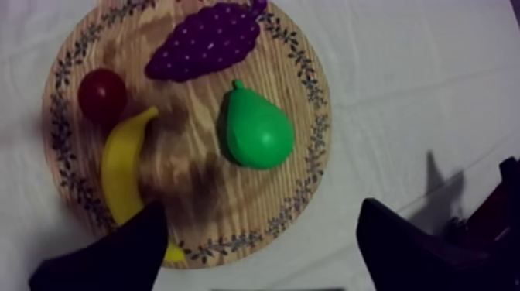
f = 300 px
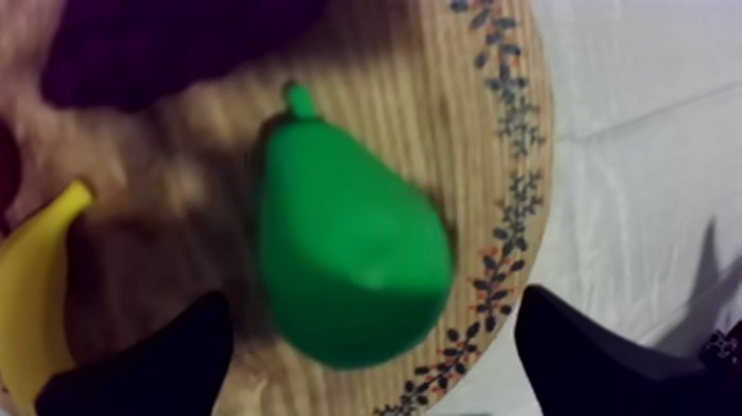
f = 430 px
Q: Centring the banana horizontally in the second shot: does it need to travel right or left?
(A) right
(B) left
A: (A) right
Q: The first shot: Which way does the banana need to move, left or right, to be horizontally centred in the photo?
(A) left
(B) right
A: (B) right
